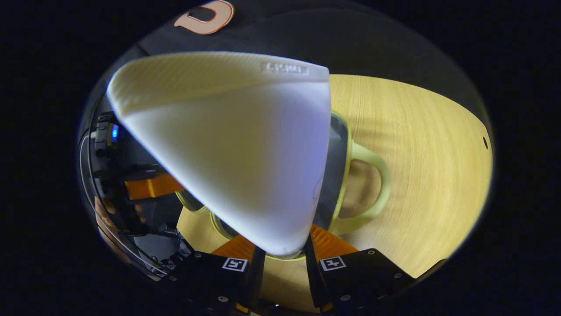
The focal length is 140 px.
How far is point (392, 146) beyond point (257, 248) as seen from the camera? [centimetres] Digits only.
14.2

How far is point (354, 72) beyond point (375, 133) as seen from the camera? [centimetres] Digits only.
5.6

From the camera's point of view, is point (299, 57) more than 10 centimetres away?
yes

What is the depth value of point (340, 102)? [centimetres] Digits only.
31.1

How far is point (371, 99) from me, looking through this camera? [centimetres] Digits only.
27.9

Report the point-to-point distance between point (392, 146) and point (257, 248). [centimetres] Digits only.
32.1

